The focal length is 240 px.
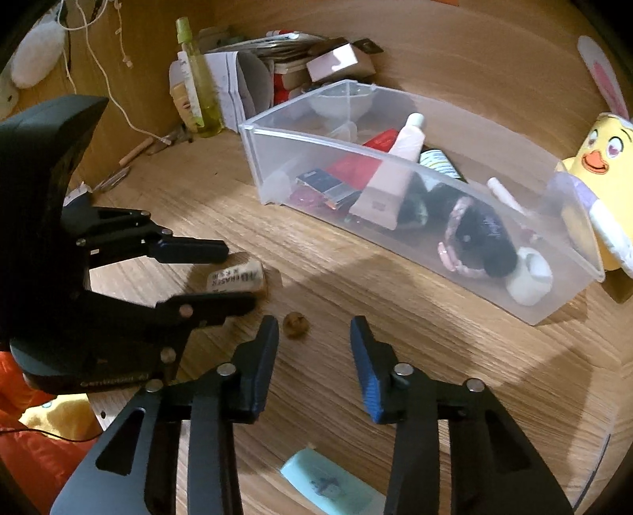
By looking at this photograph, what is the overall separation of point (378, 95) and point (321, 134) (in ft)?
0.265

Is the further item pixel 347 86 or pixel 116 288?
pixel 347 86

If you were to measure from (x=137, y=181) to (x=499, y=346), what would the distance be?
18.06 inches

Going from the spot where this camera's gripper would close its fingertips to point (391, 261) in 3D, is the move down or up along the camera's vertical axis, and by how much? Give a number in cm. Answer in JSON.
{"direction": "up", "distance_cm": 3.7}

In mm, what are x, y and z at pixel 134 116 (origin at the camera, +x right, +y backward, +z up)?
(-331, -300, 271)

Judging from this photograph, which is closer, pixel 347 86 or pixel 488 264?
pixel 488 264

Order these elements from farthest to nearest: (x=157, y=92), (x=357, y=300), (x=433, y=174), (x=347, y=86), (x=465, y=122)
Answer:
(x=157, y=92) → (x=347, y=86) → (x=465, y=122) → (x=357, y=300) → (x=433, y=174)

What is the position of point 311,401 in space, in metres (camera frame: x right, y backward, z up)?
(-0.001, -0.116, -0.074)

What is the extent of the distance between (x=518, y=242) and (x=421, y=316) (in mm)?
75

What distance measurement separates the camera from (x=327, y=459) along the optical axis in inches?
3.68

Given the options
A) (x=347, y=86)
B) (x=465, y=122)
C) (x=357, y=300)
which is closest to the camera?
(x=357, y=300)

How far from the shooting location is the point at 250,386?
0.069m

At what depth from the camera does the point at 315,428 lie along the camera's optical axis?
107mm

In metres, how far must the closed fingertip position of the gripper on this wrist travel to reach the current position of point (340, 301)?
0.030

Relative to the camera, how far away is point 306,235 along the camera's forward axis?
0.613 ft

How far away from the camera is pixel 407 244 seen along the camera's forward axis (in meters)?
0.154

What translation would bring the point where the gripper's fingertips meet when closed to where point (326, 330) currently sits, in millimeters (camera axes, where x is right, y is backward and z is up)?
(7, -11, -3)

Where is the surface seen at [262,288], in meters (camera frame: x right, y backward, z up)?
(-0.032, -0.154, -0.017)

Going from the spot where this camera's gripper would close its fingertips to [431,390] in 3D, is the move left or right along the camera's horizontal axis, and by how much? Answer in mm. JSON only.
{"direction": "right", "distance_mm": 37}

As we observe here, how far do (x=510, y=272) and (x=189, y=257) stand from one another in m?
0.206

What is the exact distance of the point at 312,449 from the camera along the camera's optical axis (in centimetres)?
9.8

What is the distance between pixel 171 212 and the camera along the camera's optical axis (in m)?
0.223

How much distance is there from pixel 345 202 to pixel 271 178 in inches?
2.61

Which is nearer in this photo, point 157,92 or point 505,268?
point 505,268

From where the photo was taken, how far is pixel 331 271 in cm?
16.5

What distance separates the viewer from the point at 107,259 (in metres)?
0.109

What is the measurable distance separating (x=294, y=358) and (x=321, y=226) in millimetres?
104
